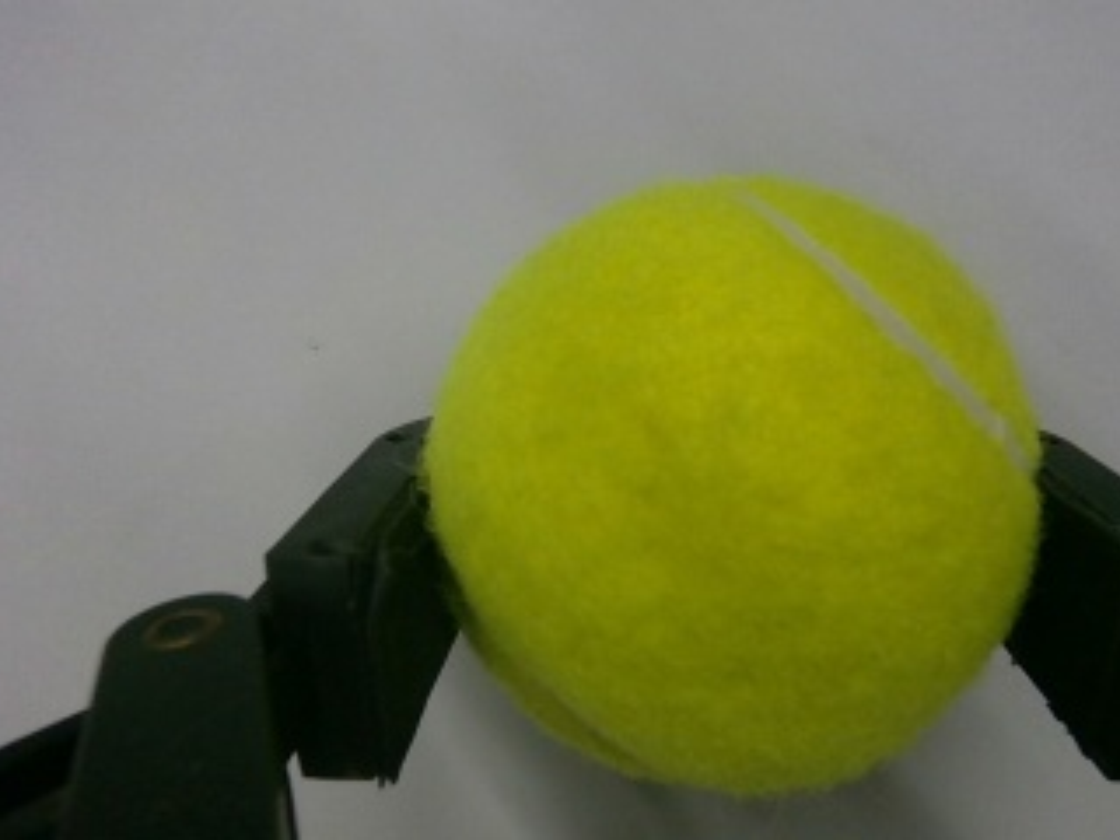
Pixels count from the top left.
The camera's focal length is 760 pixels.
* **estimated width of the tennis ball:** 2.3 inches.
